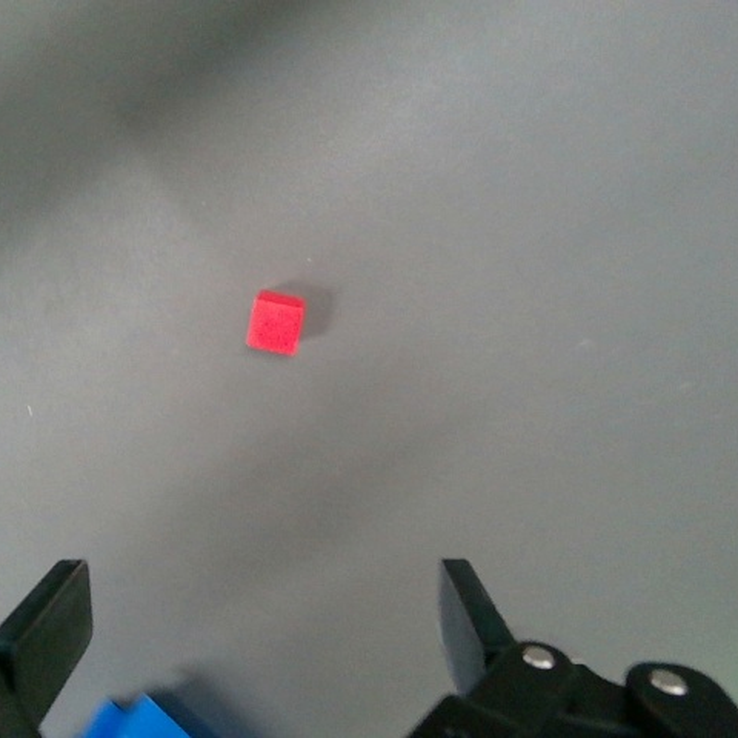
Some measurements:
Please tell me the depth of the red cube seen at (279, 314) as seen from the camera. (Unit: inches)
Approx. 16.6 in
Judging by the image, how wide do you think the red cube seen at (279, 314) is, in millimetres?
Approx. 35 mm
